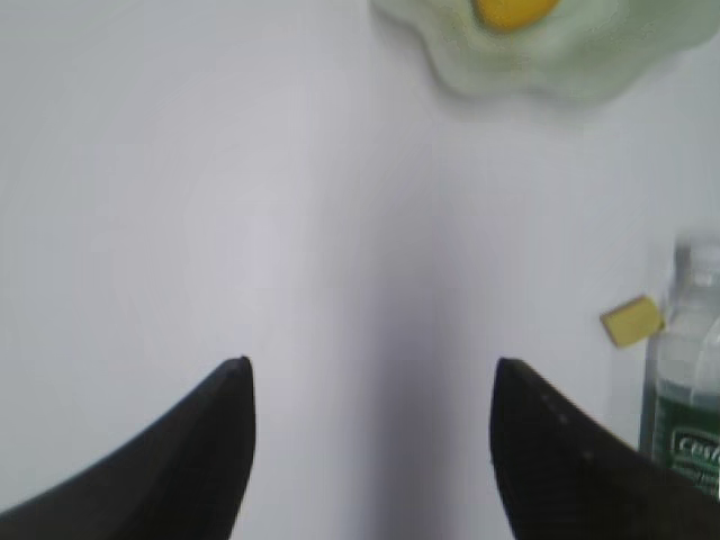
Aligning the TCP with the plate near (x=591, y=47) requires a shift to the right.
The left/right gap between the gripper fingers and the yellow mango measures 0.078 m right.
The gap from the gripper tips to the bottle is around 0.265 m.
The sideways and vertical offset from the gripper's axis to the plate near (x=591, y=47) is 0.136 m right and 0.066 m up.
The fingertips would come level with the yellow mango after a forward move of 0.236 m.
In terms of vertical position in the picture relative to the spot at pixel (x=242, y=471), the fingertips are further up.
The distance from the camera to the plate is 0.338 m.
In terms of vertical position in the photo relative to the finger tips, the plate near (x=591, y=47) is further up.
